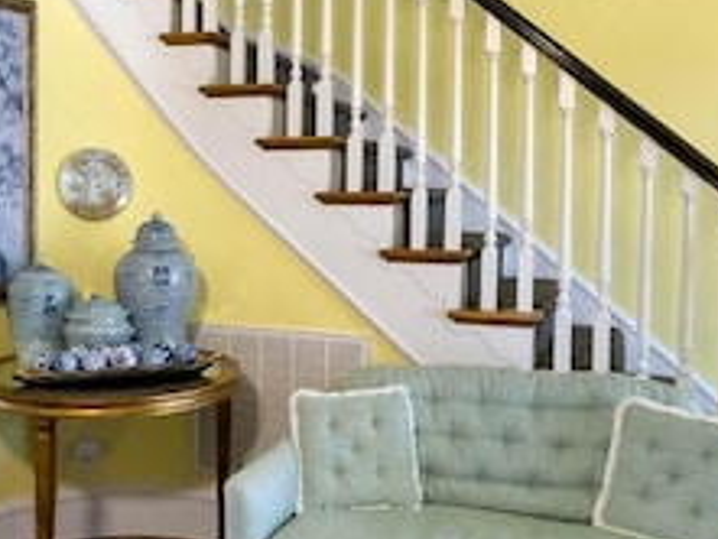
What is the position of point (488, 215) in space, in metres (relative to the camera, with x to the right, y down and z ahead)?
(0.39, -0.17, 2.93)

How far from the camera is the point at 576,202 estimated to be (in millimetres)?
3699

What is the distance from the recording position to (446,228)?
9.73 ft

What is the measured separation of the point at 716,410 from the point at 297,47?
75.5 inches

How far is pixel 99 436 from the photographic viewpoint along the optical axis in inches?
129

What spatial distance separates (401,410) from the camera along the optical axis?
265 centimetres

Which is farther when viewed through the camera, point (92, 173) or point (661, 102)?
point (661, 102)

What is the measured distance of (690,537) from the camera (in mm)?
2402

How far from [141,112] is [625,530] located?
199 cm

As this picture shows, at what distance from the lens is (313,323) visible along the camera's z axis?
3.09 metres

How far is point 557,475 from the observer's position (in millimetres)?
2610

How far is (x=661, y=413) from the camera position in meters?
2.53

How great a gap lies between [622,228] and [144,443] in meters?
1.97

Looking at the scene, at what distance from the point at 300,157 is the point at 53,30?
94cm

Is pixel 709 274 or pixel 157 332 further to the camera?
pixel 709 274

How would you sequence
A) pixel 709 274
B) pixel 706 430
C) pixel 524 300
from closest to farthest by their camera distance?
1. pixel 706 430
2. pixel 524 300
3. pixel 709 274

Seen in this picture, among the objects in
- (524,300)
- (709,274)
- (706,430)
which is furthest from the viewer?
(709,274)

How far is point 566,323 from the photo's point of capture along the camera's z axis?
2874mm

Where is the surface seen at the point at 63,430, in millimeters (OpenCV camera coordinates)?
(-1065, 572, 3228)

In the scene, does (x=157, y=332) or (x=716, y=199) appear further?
(x=716, y=199)

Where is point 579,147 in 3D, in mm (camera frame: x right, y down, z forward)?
(832, -478, 3680)

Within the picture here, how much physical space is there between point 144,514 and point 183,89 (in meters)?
1.54

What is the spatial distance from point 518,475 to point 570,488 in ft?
0.45
